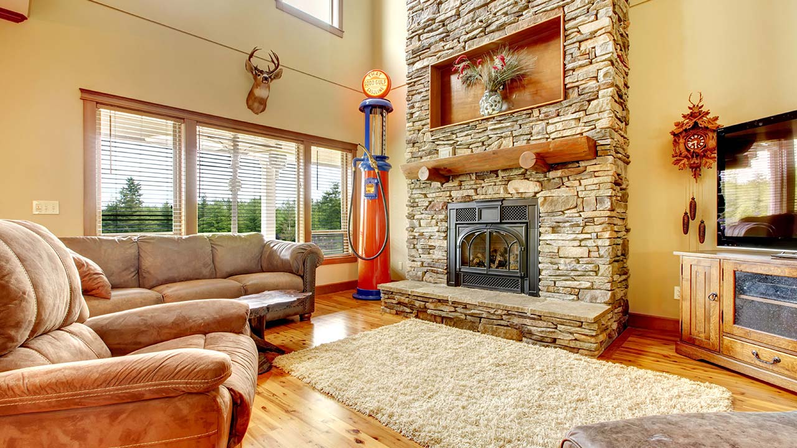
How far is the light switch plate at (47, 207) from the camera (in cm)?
321.9
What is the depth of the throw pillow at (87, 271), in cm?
267.0
